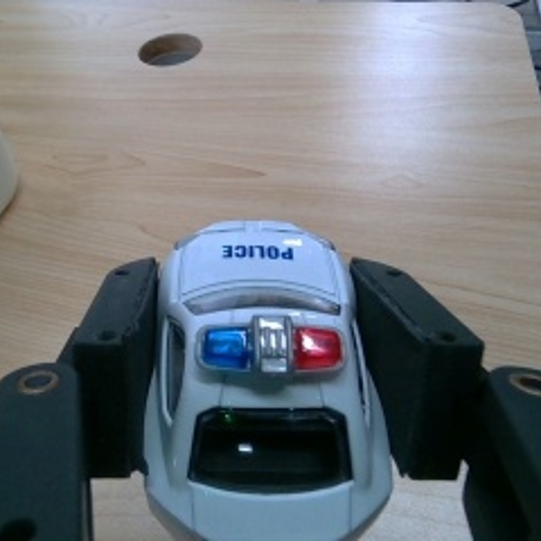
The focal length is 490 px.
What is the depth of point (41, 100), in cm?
35.1
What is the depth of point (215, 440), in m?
0.076
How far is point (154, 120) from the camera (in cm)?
32.0
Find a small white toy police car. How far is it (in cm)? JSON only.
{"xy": [267, 449], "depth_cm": 7.5}
